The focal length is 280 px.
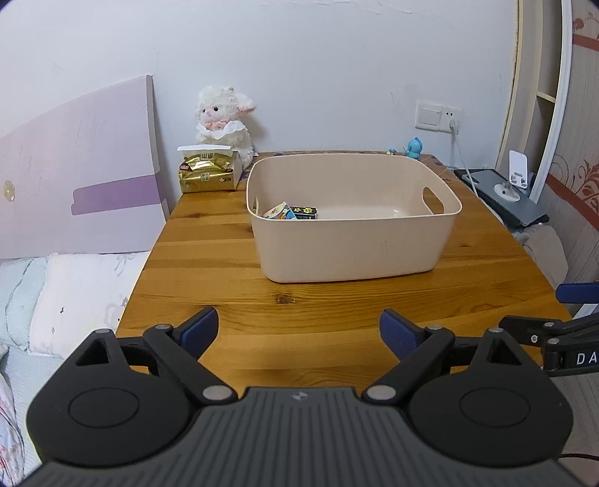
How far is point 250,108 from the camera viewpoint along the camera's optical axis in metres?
0.632

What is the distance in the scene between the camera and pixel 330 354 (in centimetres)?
30.5

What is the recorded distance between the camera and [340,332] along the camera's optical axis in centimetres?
32.9

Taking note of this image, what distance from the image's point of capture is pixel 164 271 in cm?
41.4

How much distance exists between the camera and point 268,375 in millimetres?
285

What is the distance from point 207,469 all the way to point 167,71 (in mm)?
853

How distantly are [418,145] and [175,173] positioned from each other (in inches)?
29.08

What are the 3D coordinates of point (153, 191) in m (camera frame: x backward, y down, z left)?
(-0.722, -0.153, 0.425)

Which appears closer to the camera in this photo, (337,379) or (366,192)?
(337,379)

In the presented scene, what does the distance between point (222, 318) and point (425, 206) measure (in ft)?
1.212

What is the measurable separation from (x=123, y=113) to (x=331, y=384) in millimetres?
813

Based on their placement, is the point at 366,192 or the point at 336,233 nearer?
the point at 336,233

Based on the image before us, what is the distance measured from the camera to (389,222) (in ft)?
1.025

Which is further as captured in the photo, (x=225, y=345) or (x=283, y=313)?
(x=283, y=313)

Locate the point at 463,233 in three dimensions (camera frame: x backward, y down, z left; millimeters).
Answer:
(-485, -22, -320)

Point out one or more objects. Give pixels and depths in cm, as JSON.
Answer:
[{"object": "bed", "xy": [67, 293], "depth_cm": 67.4}, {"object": "small blue figurine", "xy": [413, 147], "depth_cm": 73.9}, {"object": "gold tissue pack", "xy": [206, 174], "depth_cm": 58.9}, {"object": "white plush lamb", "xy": [222, 124], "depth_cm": 62.8}, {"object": "wooden table", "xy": [232, 269], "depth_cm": 41.6}, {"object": "beige plastic bin", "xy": [355, 239], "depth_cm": 32.7}]

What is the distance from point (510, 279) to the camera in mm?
384

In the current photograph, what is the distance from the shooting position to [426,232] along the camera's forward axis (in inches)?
13.13
